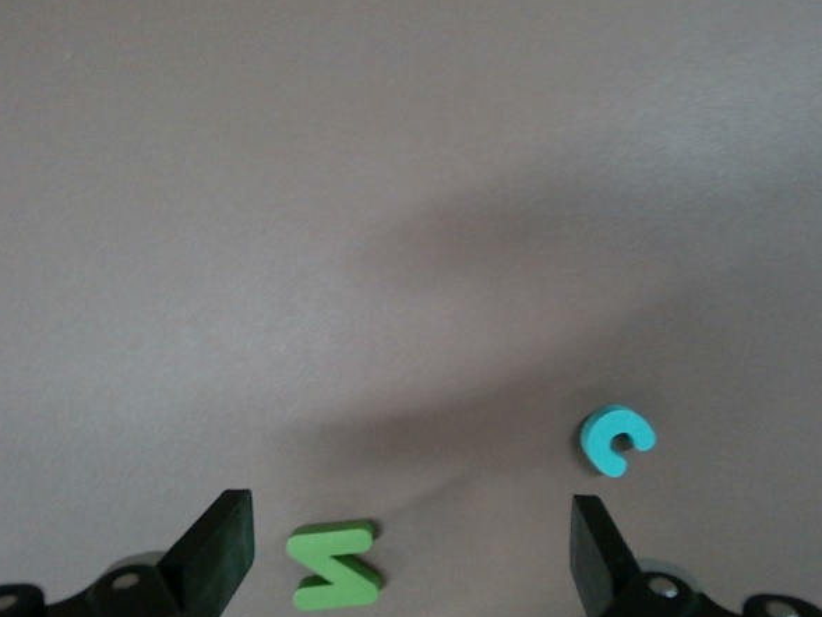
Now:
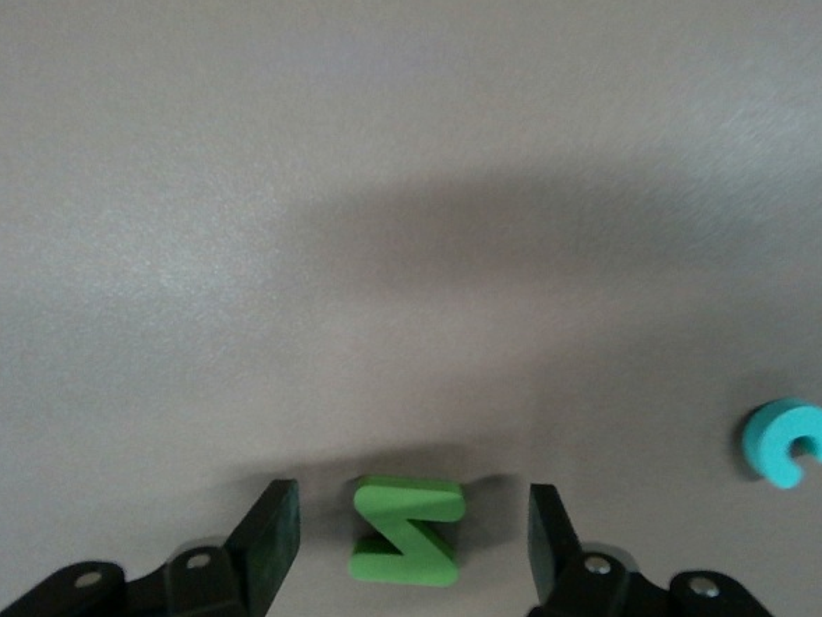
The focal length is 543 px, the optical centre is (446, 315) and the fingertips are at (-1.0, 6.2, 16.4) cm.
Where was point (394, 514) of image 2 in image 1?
[319, 554]
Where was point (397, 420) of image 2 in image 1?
[319, 468]
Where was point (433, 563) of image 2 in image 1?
[358, 587]
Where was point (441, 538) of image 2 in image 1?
[364, 566]
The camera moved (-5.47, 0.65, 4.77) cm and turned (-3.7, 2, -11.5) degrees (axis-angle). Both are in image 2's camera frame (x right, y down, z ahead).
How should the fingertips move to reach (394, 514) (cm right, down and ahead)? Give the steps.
Same point in image 1: (319, 554)
Lens distortion: small
Corrected for the turn = (319, 554) rotated by (3.7, -2, 11.5) degrees = (261, 484)
Parallax in x = 261 − 394 = -133 px
Pixels from centre = 261 − 446 = -185 px
Depth = (focal length × move right − pixels from centre × move ahead) / parallax = (543 × (-5.47) − (-185) × 4.77) / (-133) = (-2970.21 − (-882.45)) / (-133) = -2087.76 / (-133) = 15.7 cm
Right of the camera = (x − centre x) × depth / focal length = (394 − 446) × 15.7 / 543 = -1.5 cm
Down from the camera = (y − centre y) × depth / focal length = (514 − 315) × 15.7 / 543 = 5.8 cm
From the fingertips = (right, down, depth) − fingertips = (-1.5, 5.8, 15.7) − (-1.0, 6.2, 16.4) = (-0.5, -0.4, -0.7) cm
Would the fingertips close on that exact spot? yes
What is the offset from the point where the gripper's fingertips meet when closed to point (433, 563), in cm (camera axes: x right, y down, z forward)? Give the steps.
Same point in image 1: (358, 587)
Lens distortion: small
Corrected for the turn = (358, 587) rotated by (3.7, -2, 11.5) degrees = (293, 522)
Parallax in x = 293 − 433 = -140 px
Pixels from centre = 293 − 446 = -153 px
Depth = (focal length × move right − pixels from centre × move ahead) / parallax = (543 × (-5.47) − (-153) × 4.77) / (-140) = (-2970.21 − (-729.81)) / (-140) = -2240.4 / (-140) = 16.0 cm
Right of the camera = (x − centre x) × depth / focal length = (433 − 446) × 16.0 / 543 = -0.4 cm
Down from the camera = (y − centre y) × depth / focal length = (563 − 315) × 16.0 / 543 = 7.3 cm
From the fingertips = (right, down, depth) − fingertips = (-0.4, 7.3, 16.0) − (-1.0, 6.2, 16.4) = (0.6, 1.1, -0.4) cm
Would the fingertips close on that exact spot? maybe
